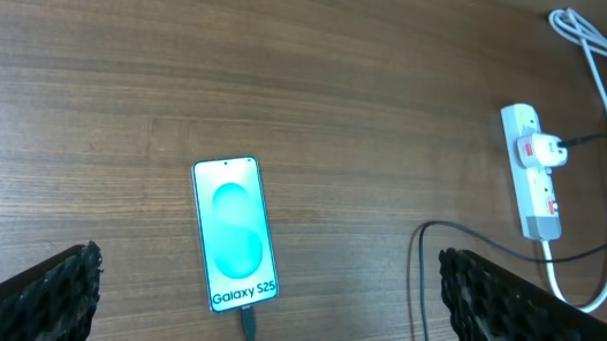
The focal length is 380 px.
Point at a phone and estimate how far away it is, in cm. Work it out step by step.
Pixel: (242, 278)
Edge pixels: (223, 159), (245, 305)
Size in pixels = √((245 - 223)² + (305 - 159)²) = 148 px
Actual size ≈ 14.4 cm
Distance = focal length × actual size / size in pixels = 380 × 14.4 / 148 = 37.0 cm
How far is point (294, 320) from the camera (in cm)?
38.0
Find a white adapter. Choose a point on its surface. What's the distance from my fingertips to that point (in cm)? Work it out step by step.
Where the fingertips would meet: at (273, 266), depth ≈ 9.5 cm
White adapter: at (536, 154), depth ≈ 52.3 cm
Forward = object depth - fingertip depth = 52.3 - 9.5 = 42.8 cm
Right of the fingertips ≈ 36.7 cm
Down from the fingertips ≈ -0.5 cm
Total distance = √(forward² + right² + down²) = √(42.8² + 36.7² + (-0.5)²) = 56.4 cm
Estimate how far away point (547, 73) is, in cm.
67.7
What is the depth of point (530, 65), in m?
0.661
